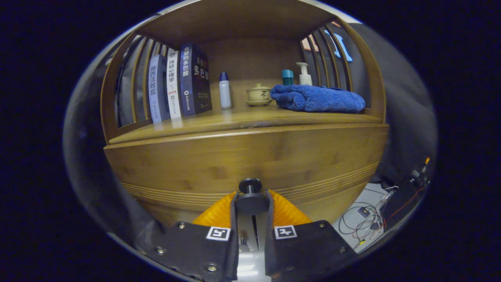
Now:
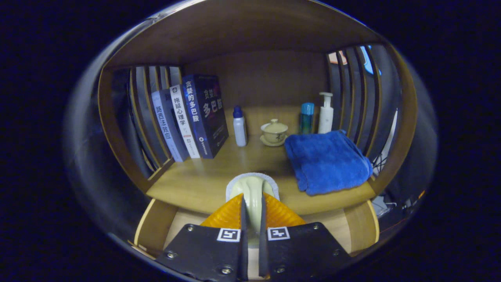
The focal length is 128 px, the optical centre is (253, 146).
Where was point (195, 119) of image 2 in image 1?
[185, 74]
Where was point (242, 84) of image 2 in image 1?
[228, 61]
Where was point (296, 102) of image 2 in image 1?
[276, 76]
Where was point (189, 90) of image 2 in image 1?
[186, 52]
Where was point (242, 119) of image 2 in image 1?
[227, 81]
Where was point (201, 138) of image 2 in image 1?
[186, 92]
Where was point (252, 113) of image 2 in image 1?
[235, 85]
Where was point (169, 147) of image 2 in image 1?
[151, 104]
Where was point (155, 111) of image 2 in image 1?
[149, 71]
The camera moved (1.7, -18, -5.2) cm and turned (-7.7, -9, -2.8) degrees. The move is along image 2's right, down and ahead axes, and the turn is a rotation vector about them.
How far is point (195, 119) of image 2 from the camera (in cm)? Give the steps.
Same point in image 1: (185, 74)
Lens distortion: too large to triangulate
Depth by eye: about 29.5 cm
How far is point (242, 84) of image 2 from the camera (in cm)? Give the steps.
Same point in image 1: (228, 61)
Lens distortion: too large to triangulate
Depth by eye: about 38.5 cm
